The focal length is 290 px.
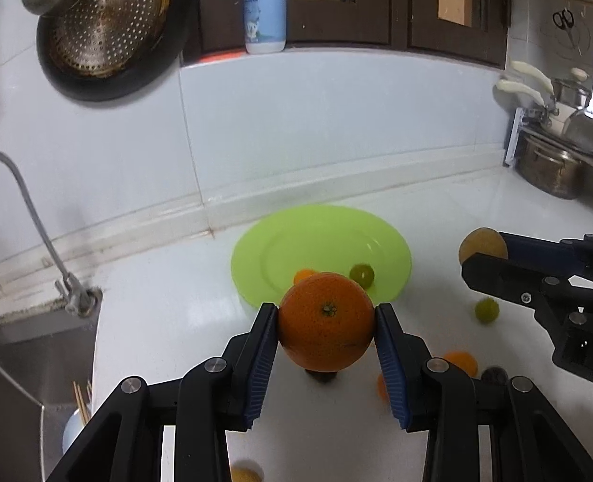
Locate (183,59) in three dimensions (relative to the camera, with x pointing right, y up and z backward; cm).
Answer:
(-17.4, 26.3, -34.7)

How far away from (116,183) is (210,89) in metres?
0.186

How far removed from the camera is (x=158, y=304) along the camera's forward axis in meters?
0.326

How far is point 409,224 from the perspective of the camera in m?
0.420

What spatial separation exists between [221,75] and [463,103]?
1.533 ft

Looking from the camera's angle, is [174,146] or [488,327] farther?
[174,146]

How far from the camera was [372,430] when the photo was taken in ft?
0.646

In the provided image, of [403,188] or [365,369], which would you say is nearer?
[365,369]

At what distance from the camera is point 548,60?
43.9 centimetres

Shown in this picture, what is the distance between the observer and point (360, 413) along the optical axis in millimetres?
210

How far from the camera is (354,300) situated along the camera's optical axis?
102mm

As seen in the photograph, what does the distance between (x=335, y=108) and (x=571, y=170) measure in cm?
55.0

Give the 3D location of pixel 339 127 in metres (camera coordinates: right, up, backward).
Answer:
(0.066, 0.179, -0.432)

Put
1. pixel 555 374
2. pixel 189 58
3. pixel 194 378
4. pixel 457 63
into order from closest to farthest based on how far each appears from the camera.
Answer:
pixel 194 378, pixel 555 374, pixel 189 58, pixel 457 63

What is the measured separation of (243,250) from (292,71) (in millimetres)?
253

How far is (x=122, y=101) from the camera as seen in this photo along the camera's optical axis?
0.300m

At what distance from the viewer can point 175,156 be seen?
37.3 centimetres

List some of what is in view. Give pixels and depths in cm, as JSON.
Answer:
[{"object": "green fruit", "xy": [486, 310], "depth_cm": 25.5}, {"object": "small yellow fruit", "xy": [245, 480], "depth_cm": 15.4}]
